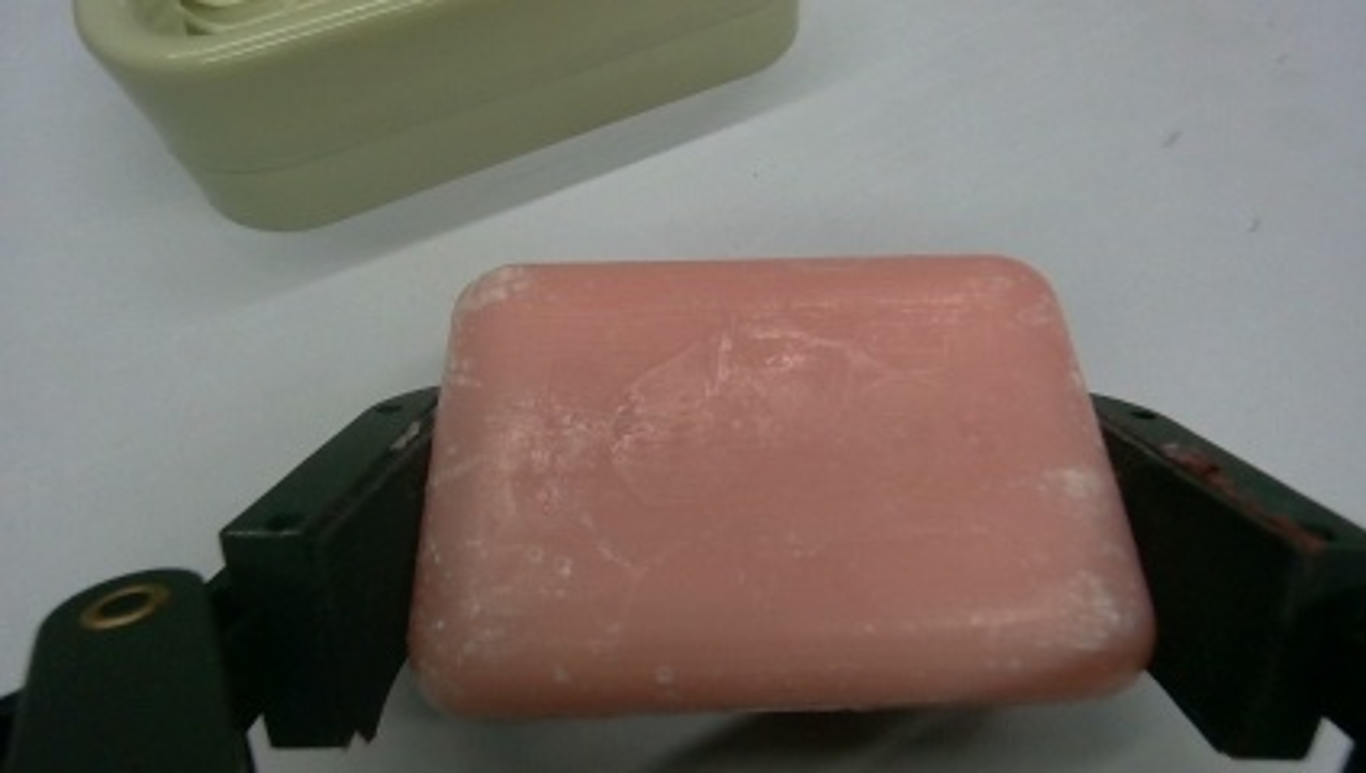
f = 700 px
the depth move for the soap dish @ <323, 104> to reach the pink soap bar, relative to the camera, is closer
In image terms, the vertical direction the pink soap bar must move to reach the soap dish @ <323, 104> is up.
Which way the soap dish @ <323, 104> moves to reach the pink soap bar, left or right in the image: right.
